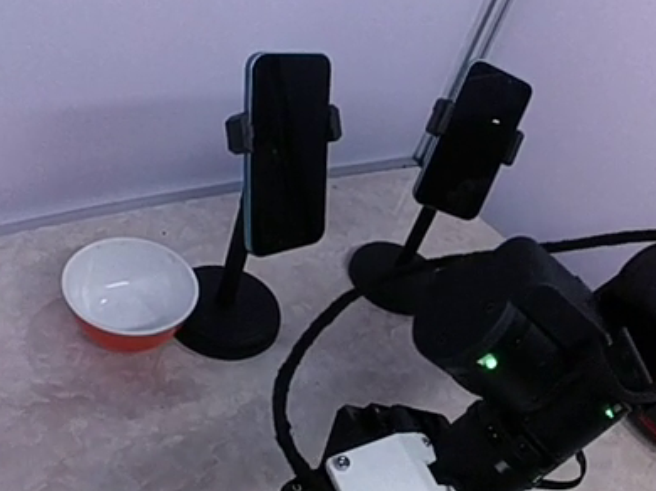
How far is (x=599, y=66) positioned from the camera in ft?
2.50

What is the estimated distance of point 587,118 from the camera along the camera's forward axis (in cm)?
79.3

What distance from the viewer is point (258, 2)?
617mm

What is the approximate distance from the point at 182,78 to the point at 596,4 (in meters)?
0.57

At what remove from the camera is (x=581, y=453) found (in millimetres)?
537

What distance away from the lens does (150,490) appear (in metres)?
0.40

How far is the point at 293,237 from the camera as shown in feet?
1.47

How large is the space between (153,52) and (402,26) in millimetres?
360

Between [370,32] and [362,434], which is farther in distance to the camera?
[370,32]

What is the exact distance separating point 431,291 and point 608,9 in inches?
26.69

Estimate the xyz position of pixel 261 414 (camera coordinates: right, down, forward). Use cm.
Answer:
(-5.7, 14.0, 48.3)

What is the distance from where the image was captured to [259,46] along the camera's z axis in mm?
659

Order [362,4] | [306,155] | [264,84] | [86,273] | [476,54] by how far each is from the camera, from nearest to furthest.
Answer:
[264,84] → [306,155] → [86,273] → [362,4] → [476,54]

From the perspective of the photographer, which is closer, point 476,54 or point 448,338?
point 448,338

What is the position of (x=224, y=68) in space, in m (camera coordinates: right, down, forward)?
(-0.119, -0.200, 0.648)

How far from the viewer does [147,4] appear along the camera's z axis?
53.8 centimetres

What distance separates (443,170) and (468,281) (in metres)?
0.29

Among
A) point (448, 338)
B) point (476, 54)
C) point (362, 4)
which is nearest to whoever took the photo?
point (448, 338)

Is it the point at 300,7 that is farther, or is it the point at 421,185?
the point at 300,7

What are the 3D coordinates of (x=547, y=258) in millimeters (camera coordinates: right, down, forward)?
(98, 5, 255)

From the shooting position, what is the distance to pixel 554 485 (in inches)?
19.45

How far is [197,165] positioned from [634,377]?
584 millimetres

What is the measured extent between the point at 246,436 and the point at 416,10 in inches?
23.58
